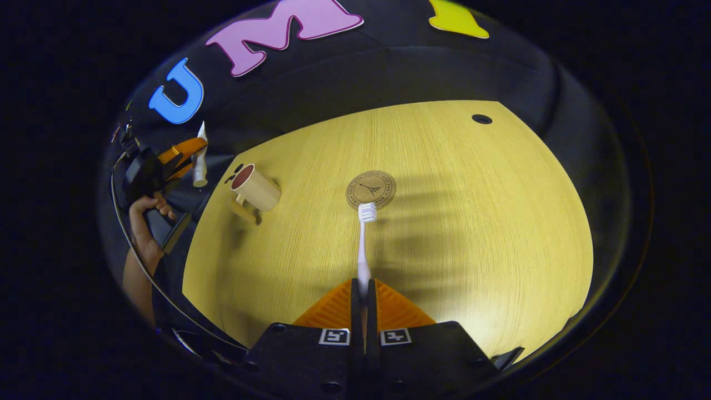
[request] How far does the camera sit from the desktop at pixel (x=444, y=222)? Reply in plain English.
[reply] The desktop at pixel (x=444, y=222) lies at roughly 23.8 cm from the camera.
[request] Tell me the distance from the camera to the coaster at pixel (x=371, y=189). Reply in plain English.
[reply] The distance between the camera and the coaster at pixel (x=371, y=189) comes out to 31.3 cm.
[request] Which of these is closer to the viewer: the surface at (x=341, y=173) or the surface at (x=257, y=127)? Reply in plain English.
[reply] Of the two, the surface at (x=341, y=173) and the surface at (x=257, y=127), the one nearest the camera is the surface at (x=341, y=173).
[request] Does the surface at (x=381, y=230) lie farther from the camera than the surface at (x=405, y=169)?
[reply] no
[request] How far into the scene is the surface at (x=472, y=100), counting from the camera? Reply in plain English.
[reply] The surface at (x=472, y=100) is at a depth of 37.3 cm.
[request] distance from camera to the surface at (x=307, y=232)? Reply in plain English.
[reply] The photo places the surface at (x=307, y=232) at a depth of 30.8 cm.
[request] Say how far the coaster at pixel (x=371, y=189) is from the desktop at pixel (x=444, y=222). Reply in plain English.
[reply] Between the coaster at pixel (x=371, y=189) and the desktop at pixel (x=444, y=222), the distance is 14.0 cm.
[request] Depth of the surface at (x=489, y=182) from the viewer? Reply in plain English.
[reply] Seen from the camera, the surface at (x=489, y=182) lies at a depth of 24.1 cm.
